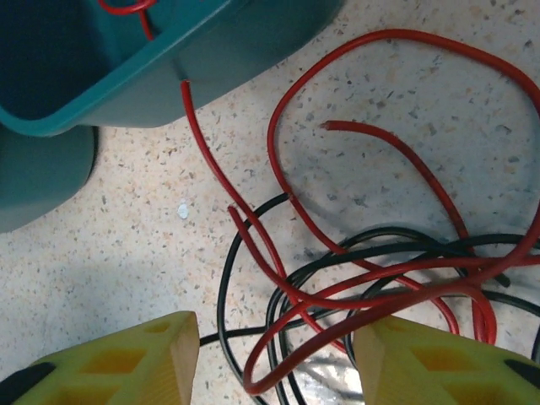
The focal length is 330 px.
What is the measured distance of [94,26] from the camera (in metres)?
0.183

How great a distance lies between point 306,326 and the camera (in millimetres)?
147

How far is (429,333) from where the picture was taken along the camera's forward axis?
7.5 centimetres

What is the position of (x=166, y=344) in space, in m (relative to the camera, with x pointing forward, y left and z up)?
(0.071, 0.023, -0.030)

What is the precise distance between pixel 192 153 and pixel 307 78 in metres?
0.070

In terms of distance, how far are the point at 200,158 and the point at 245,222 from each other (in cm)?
4.4

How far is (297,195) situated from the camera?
0.476 feet

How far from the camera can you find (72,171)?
18.6 centimetres

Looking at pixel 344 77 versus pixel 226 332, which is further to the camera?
pixel 226 332

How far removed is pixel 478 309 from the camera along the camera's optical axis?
110 mm

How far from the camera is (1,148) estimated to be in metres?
0.146

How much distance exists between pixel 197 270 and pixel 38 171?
9.5 centimetres

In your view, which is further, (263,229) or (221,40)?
(263,229)

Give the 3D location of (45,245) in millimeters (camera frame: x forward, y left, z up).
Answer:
(237, 164, -29)

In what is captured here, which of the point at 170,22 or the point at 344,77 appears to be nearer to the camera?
the point at 344,77

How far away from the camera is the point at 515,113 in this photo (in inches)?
4.24

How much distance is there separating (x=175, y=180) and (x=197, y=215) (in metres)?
0.023
